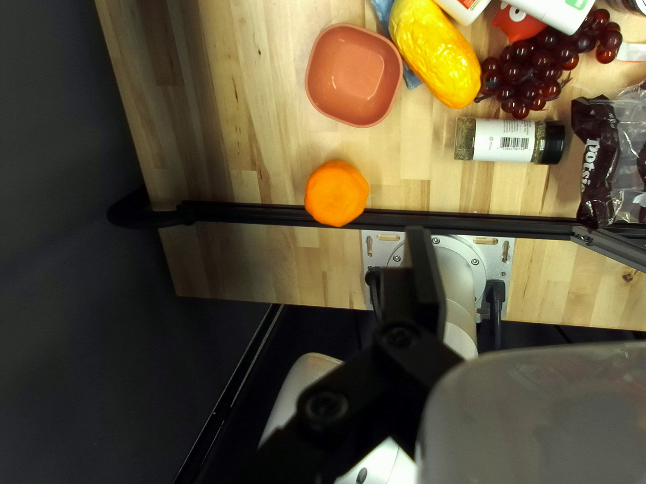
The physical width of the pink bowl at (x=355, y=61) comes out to 96 millimetres.
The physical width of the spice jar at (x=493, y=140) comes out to 41 millimetres.
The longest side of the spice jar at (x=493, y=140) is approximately 106 millimetres.
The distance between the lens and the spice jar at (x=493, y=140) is 473 millimetres.
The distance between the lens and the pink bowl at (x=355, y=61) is 489 millimetres.
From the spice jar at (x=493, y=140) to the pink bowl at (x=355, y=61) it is 162 millimetres.
